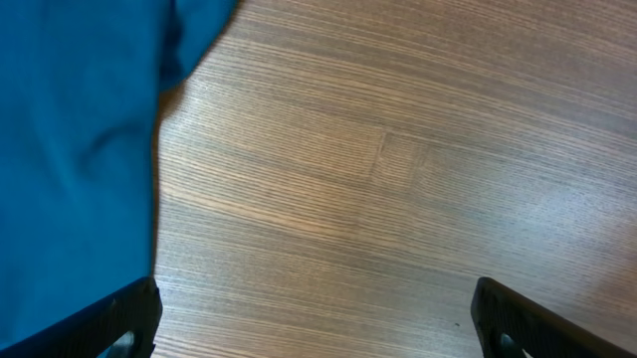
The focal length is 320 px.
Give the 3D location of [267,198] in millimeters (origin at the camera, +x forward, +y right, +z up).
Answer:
(262, -42, -15)

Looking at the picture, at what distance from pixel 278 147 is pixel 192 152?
67 millimetres

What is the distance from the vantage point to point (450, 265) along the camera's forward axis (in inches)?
11.06

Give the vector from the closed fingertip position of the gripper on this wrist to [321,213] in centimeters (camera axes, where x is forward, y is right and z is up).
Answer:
(17.1, 0.3, 0.6)

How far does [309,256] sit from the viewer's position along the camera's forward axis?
27.2cm

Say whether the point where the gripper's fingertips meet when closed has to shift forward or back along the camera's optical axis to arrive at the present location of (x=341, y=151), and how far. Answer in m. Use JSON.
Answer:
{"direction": "forward", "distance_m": 0.164}

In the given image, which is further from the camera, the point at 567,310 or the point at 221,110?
the point at 567,310

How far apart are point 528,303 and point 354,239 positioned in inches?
7.85

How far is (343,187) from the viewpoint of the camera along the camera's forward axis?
0.26 meters

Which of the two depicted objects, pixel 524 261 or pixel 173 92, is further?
pixel 524 261

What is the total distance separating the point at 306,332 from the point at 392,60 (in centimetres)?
24.0

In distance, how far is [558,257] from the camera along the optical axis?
0.28m

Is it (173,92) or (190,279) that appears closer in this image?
(173,92)

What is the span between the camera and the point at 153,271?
0.878 feet

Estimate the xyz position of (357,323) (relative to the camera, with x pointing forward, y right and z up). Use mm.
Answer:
(286, 34, -128)

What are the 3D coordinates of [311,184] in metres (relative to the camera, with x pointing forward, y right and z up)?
(0.262, -0.007, -0.004)

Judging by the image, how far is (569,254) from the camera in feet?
0.94

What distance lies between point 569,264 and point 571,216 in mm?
45

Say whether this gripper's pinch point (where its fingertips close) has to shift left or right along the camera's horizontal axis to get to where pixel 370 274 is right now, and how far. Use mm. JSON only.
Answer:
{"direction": "right", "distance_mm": 45}

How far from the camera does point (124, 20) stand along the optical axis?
0.20 m

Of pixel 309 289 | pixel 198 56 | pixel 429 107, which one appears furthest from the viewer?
pixel 309 289

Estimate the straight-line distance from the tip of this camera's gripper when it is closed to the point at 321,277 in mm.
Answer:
188

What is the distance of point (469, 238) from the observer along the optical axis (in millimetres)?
278

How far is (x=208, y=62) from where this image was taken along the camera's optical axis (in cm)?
24.2

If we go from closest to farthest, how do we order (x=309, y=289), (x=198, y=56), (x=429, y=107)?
(x=198, y=56)
(x=429, y=107)
(x=309, y=289)

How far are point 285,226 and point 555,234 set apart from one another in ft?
0.78

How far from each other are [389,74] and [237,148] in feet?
0.43
